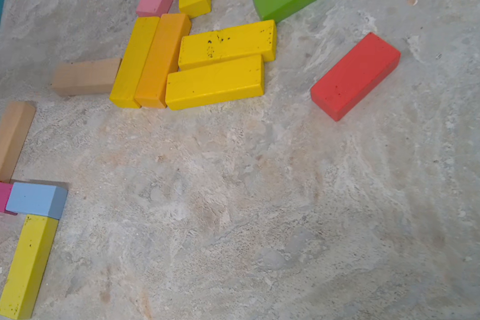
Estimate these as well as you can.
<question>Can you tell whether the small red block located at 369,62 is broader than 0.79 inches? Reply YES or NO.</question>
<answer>YES</answer>
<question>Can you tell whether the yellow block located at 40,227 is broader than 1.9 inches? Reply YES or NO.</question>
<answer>NO</answer>
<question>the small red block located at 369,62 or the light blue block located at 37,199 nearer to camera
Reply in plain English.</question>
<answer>Pretty sure it's the small red block.</answer>
